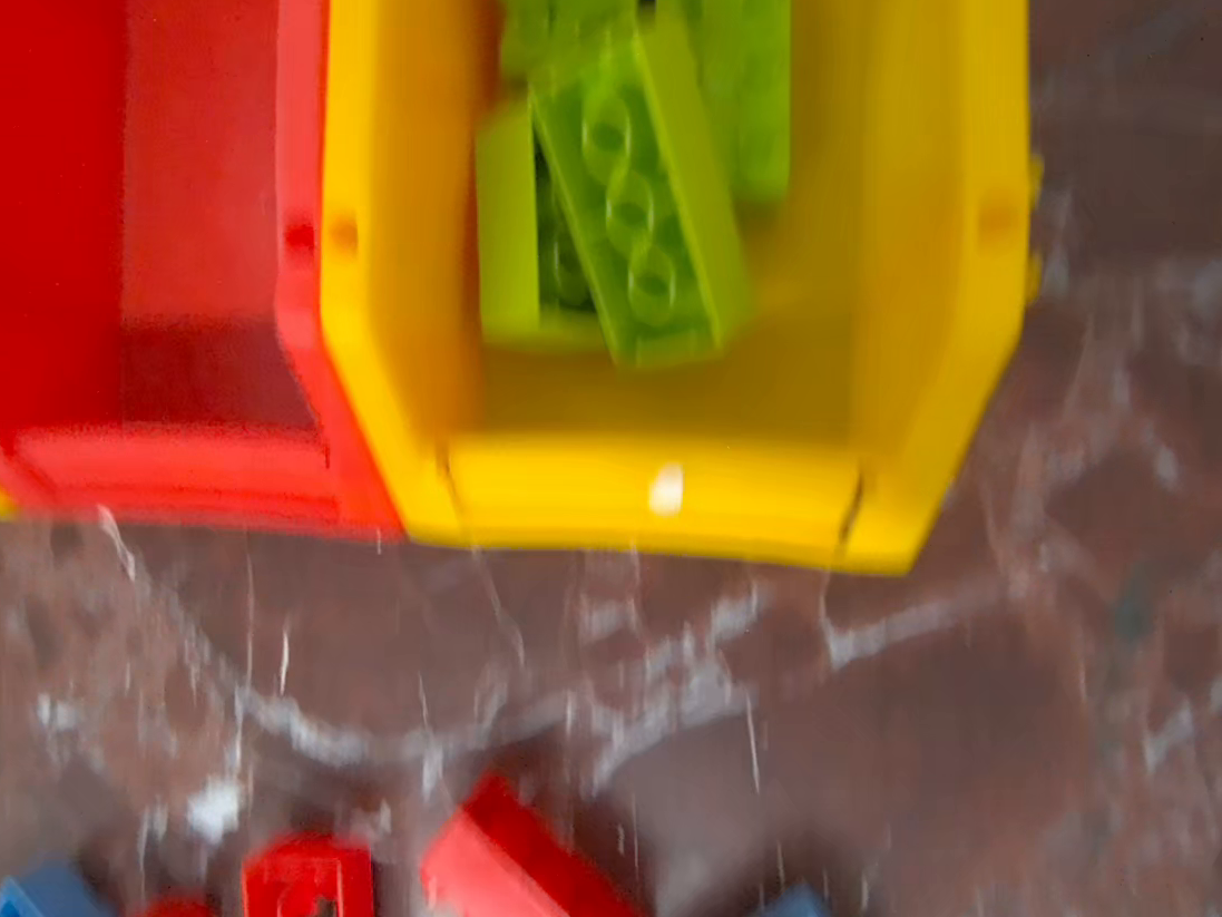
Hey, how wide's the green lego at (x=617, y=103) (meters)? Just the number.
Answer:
0.037
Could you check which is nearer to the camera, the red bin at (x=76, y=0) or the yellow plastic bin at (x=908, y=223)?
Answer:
yellow plastic bin
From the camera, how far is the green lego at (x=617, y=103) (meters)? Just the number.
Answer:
0.164
